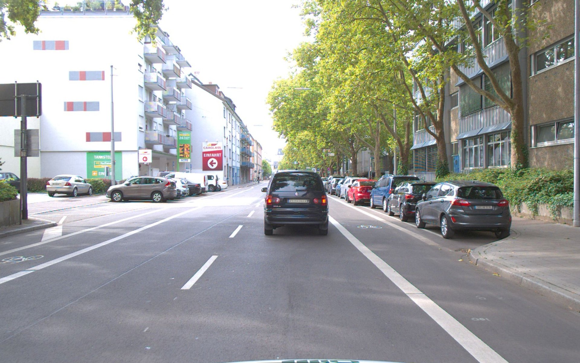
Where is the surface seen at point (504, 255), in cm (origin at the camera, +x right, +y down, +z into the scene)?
(404, 140, 937)

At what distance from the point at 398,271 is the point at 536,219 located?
378 inches

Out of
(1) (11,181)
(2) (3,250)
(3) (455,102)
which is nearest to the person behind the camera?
(2) (3,250)

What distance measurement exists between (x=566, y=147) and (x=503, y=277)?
19093mm

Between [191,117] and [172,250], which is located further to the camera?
[191,117]

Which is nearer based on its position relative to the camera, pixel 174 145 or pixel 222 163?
pixel 174 145

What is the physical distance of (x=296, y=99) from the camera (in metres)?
49.8

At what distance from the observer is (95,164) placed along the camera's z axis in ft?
156

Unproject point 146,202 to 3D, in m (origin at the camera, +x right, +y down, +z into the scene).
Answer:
(-9.70, 1.47, 31.95)

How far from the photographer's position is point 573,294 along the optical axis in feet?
20.7

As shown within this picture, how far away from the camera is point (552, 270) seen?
7.74 m

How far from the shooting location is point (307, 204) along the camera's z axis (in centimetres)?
1242

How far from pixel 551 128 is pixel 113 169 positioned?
31887 millimetres

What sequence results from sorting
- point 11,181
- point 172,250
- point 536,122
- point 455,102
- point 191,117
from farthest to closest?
point 191,117
point 455,102
point 536,122
point 11,181
point 172,250

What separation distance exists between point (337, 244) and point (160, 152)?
4513 cm

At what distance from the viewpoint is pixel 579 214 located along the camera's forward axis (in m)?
13.5

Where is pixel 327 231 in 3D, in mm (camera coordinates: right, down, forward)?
(858, 1327, 12798)

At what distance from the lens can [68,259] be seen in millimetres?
9974

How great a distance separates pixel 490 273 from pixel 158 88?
158 feet

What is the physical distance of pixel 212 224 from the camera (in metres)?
16.3

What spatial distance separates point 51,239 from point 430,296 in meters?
11.2

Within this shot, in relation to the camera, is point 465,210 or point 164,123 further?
point 164,123

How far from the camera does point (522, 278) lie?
24.7ft
